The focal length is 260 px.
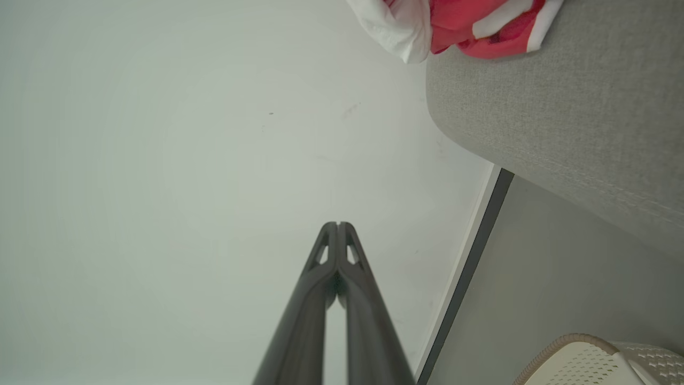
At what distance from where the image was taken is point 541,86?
0.589 feet

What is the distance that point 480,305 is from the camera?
0.74 m

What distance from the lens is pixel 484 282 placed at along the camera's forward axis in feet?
2.41

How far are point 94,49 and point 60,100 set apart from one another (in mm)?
138

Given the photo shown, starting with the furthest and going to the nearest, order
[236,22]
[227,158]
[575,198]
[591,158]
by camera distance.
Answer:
[227,158] > [236,22] > [575,198] > [591,158]

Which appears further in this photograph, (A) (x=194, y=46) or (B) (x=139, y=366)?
(B) (x=139, y=366)

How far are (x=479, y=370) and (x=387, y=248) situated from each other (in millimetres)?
442

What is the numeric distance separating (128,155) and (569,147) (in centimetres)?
74.9

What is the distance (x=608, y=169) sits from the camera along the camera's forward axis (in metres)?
0.15

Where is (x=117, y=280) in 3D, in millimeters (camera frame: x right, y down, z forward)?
(-627, 191, 718)

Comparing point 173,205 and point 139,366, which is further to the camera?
point 139,366

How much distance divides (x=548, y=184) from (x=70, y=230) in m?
0.96

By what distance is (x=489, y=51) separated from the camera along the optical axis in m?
0.20

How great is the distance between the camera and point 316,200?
0.64 metres

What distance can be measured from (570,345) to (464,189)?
0.40 metres

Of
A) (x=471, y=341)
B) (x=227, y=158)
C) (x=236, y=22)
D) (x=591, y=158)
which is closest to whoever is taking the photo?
(x=591, y=158)

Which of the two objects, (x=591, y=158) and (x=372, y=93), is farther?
(x=372, y=93)

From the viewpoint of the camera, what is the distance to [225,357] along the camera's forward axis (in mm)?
892

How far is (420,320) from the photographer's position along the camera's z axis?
0.85 metres

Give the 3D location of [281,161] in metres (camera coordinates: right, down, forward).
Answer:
(-0.131, -0.120, 0.595)

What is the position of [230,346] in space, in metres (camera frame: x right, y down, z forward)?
(-0.365, 0.448, 0.867)

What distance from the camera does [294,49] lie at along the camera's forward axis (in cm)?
49.8

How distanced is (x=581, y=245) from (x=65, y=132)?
1080 mm
